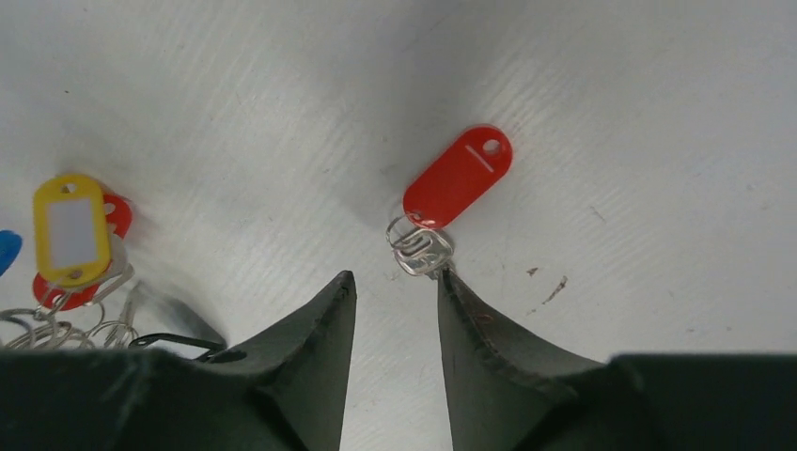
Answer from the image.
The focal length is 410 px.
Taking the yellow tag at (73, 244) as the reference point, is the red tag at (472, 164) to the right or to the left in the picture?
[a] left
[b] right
[b]
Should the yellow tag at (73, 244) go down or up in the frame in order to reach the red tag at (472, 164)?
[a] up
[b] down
[a]
